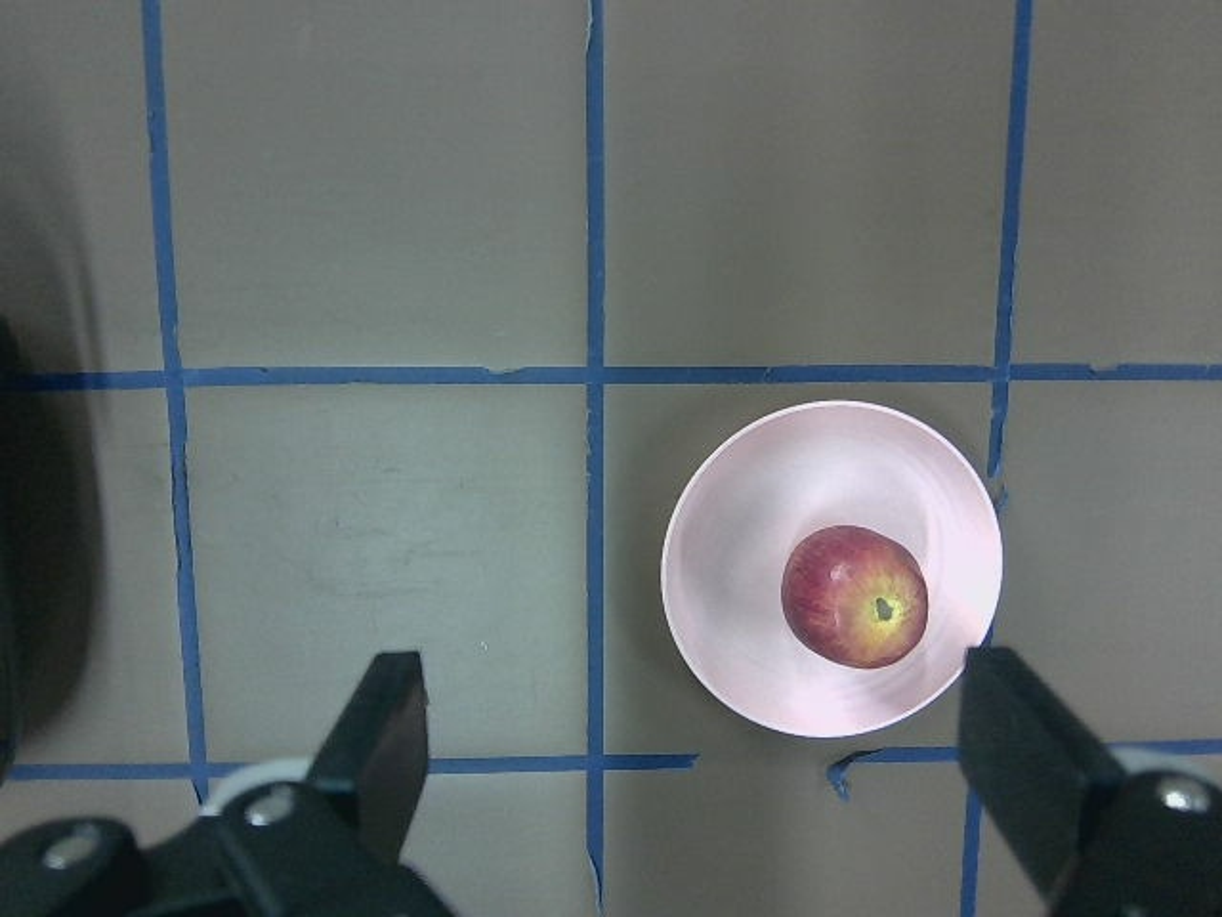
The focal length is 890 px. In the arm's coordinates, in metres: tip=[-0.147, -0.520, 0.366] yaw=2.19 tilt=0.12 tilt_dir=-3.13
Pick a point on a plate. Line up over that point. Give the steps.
Plate: pixel (755, 575)
Where the gripper would land: (620, 453)
Error right in the picture ≈ 0.078 m
Error up in the picture ≈ -0.074 m
Picture right, in the arm's axes = (cos(yaw), sin(yaw)) = (cos(2.19), sin(2.19)) = (-0.580, 0.814)
Picture up, in the arm's axes = (-sin(yaw), cos(yaw)) = (-0.814, -0.580)
Move = error right × picture right + error up × picture up = 0.078 × (-0.580, 0.814) + (-0.074) × (-0.814, -0.580) = (0.015, 0.106) m
Goal = tip + move = (-0.147, -0.520) + (0.015, 0.106) = (-0.132, -0.414) m
Distance to move = √(0.015² + 0.106²) = 0.107 m
Already lined up (within 0.02 m)? 0.107 ≥ 0.02, so no
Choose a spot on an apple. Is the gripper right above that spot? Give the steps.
Apple: pixel (858, 598)
Where the gripper would land: (620, 453)
Error right in the picture ≈ 0.120 m
Error up in the picture ≈ -0.071 m
Picture right, in the arm's axes = (cos(yaw), sin(yaw)) = (cos(2.19), sin(2.19)) = (-0.580, 0.814)
Picture up, in the arm's axes = (-sin(yaw), cos(yaw)) = (-0.814, -0.580)
Move = error right × picture right + error up × picture up = 0.120 × (-0.580, 0.814) + (-0.071) × (-0.814, -0.580) = (-0.012, 0.139) m
Goal = tip + move = (-0.147, -0.520) + (-0.012, 0.139) = (-0.159, -0.381) m
Distance to move = √((-0.012)² + 0.139²) = 0.140 m
Lined up (within 0.02 m)? 0.140 ≥ 0.02, so no
